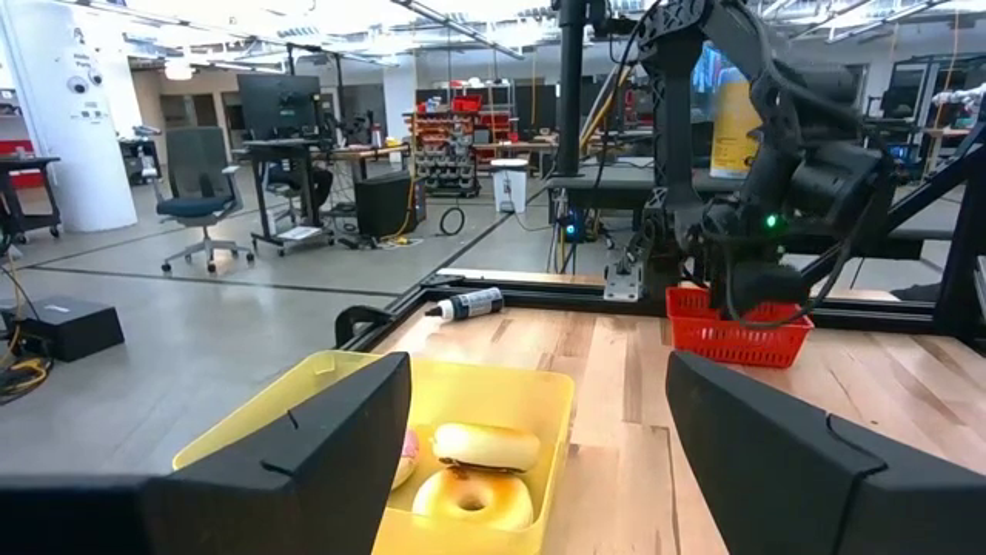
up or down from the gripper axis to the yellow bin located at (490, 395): Down
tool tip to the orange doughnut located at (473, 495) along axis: 0.179 m
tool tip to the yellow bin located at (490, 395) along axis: 0.299 m
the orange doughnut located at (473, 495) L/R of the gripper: Left
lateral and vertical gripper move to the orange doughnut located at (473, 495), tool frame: Left by 0.027 m, down by 0.203 m
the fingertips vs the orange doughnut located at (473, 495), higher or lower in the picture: Higher
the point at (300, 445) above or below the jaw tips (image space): Below
